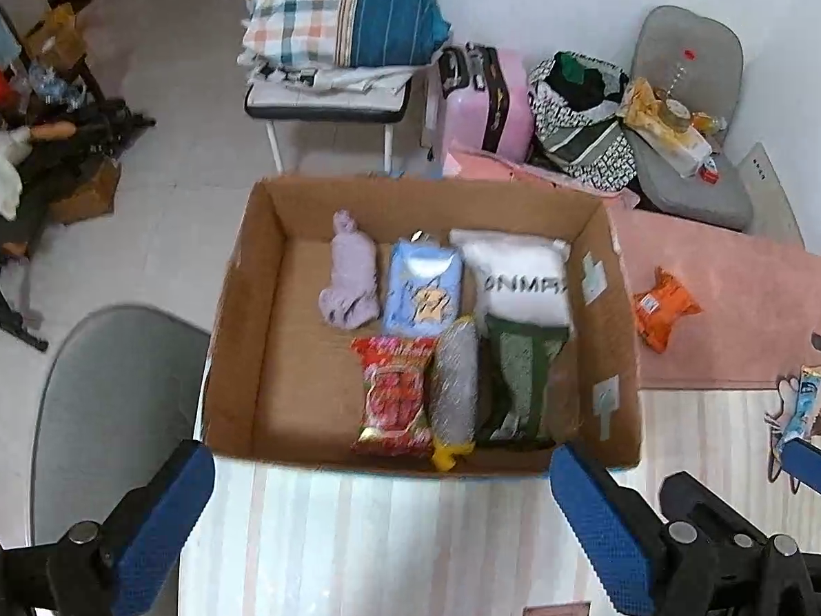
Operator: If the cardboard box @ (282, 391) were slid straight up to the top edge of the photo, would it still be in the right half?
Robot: no
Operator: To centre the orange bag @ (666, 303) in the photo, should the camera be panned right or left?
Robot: right
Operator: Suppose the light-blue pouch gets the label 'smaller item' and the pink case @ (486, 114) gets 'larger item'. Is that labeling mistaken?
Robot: no
